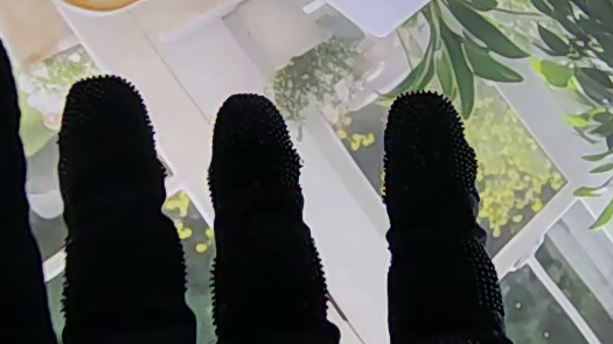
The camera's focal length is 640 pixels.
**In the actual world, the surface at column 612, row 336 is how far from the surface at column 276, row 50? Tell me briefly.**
About 39.1 cm apart.

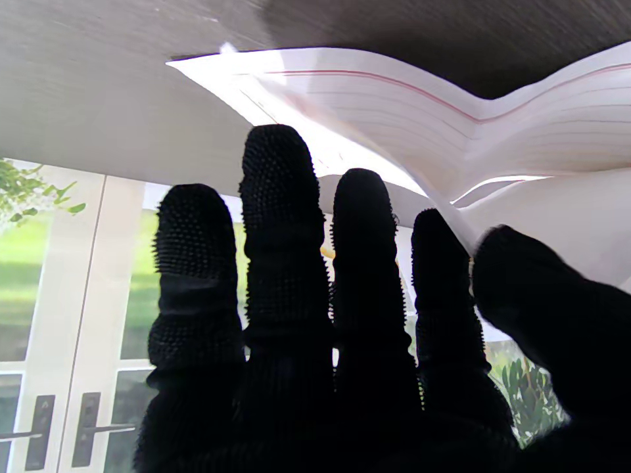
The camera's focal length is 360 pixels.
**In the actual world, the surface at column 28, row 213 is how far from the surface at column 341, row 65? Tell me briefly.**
About 43.6 cm apart.

